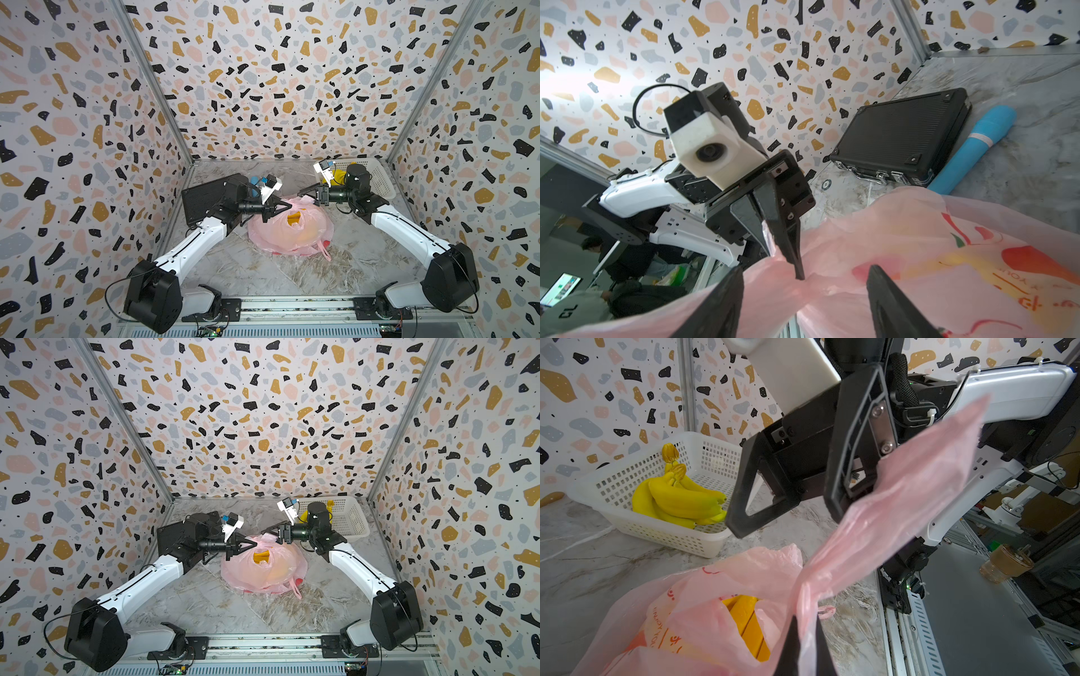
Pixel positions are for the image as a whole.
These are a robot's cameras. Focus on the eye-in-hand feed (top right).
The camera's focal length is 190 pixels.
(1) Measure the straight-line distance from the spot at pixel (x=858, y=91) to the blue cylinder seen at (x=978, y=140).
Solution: 43.9 cm
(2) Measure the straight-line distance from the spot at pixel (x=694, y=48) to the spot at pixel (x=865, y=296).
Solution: 69.8 cm
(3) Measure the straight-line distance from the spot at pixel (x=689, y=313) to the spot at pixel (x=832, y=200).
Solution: 49.3 cm
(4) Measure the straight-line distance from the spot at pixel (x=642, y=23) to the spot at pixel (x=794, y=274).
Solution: 72.5 cm
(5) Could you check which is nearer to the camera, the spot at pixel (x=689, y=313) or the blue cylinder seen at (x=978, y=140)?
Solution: the spot at pixel (x=689, y=313)
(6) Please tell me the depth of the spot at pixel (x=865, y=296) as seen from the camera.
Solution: 16.8 cm
